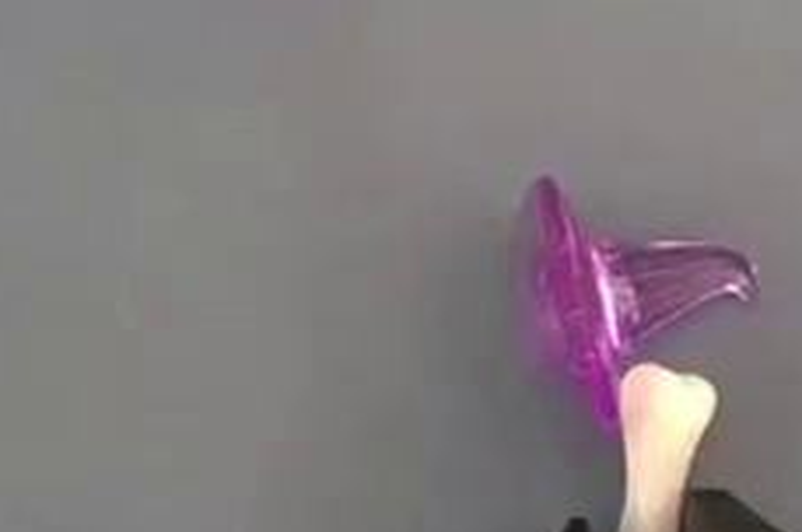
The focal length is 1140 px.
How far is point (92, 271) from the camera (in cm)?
10.9
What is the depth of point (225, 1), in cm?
11.1
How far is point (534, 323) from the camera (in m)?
0.11
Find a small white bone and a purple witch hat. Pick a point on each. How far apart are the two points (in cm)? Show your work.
Small white bone: pixel (653, 491), depth: about 10.6 cm
Purple witch hat: pixel (607, 295), depth: about 10.6 cm
Offset in the image plane: about 1.9 cm
Depth offset = 10.6 - 10.6 = 0.0 cm
Total distance = sqrt(offset in the image plane^2 + depth offset^2) = sqrt(1.9^2 + 0.0^2) = 1.9 cm
